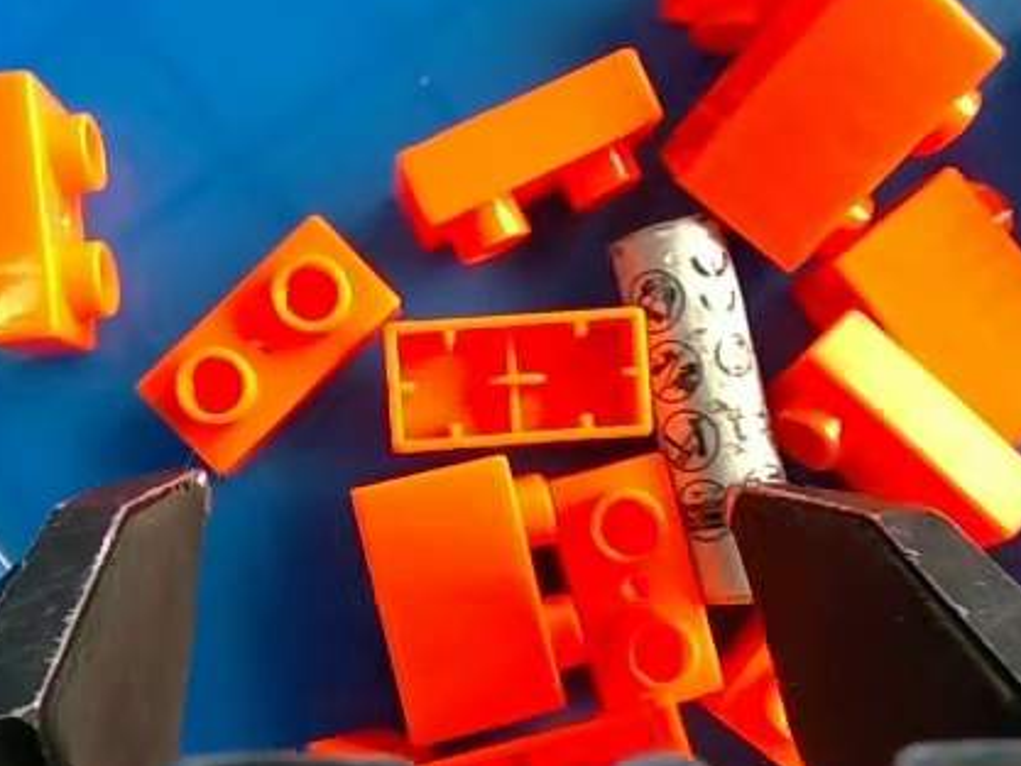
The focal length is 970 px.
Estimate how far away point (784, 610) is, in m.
0.099
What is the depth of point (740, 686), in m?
0.119
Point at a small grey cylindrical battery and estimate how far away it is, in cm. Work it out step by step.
Location: (672, 265)
Opposite edges: (656, 425), (763, 397)
Span in the image = √((763 - 656)² + (425 - 397)²) = 111 px
True span ≈ 1.3 cm
Distance = focal length · true span / span in the image = 970 · 1.3 / 111 = 11.4 cm
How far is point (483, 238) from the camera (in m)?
0.118
